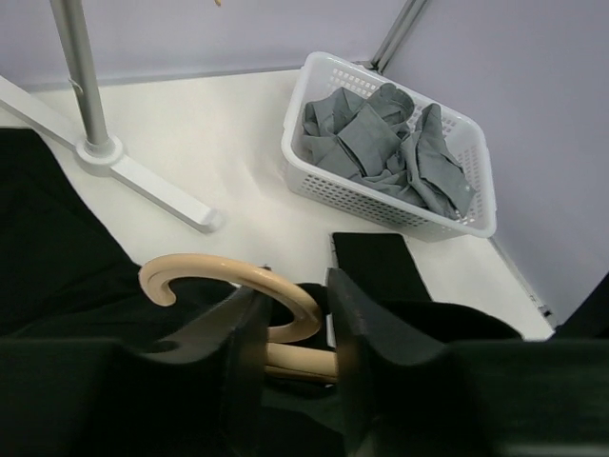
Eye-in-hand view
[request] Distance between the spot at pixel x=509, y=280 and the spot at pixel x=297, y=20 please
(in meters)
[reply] Roughly 0.610 metres
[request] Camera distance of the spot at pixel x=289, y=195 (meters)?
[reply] Roughly 0.586 metres
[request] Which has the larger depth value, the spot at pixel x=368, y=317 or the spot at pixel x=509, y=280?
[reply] The spot at pixel x=509, y=280
